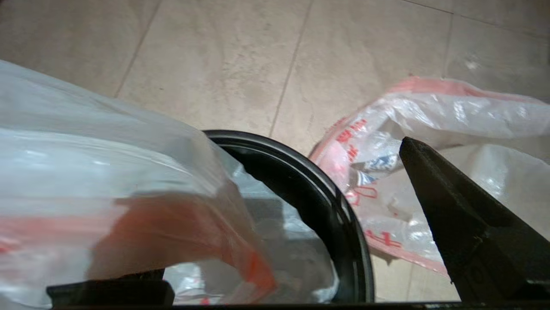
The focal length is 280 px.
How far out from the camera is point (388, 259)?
432mm

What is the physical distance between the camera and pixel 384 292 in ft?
1.36

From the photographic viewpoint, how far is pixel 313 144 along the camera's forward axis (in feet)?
1.55
